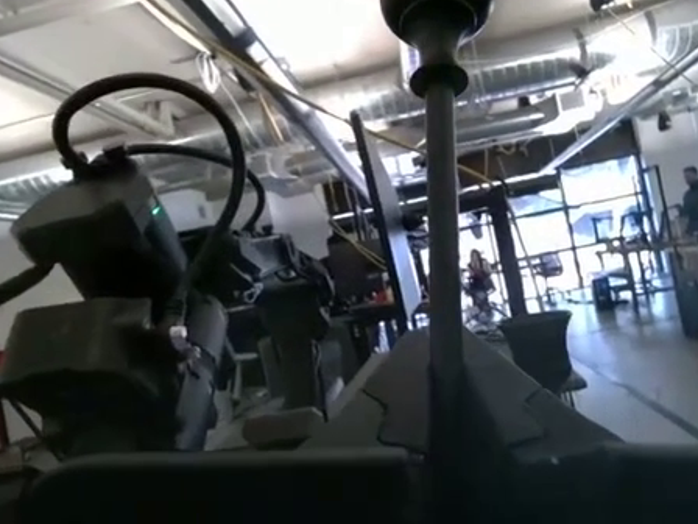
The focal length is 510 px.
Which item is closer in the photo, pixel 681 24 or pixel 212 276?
pixel 212 276

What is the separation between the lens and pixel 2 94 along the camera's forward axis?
11.736 feet

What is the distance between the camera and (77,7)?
8.621ft

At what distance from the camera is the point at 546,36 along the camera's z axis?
13.187ft

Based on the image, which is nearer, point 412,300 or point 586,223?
point 412,300

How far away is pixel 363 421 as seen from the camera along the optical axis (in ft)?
0.212

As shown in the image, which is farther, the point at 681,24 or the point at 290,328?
the point at 681,24

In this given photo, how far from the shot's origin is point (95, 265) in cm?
25.4

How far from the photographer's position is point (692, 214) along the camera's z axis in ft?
13.985

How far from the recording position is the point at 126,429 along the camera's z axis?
23.2 cm

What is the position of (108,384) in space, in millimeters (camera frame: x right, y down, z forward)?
(-100, 51, 220)

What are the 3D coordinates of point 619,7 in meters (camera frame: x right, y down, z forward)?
(2.110, -1.989, 3.746)

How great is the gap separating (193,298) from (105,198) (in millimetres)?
74

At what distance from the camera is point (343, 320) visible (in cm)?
275.1

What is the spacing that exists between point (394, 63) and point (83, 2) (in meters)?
2.354

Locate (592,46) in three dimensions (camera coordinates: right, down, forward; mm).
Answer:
(2001, -1771, 3963)

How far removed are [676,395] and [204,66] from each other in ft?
12.676

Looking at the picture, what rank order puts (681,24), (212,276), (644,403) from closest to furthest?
1. (212,276)
2. (644,403)
3. (681,24)

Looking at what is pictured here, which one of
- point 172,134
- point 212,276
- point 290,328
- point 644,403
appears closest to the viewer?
point 212,276

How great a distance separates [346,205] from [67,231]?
528.7 cm

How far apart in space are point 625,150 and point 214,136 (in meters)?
4.001

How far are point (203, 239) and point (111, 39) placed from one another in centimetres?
365.3

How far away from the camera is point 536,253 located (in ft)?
16.638
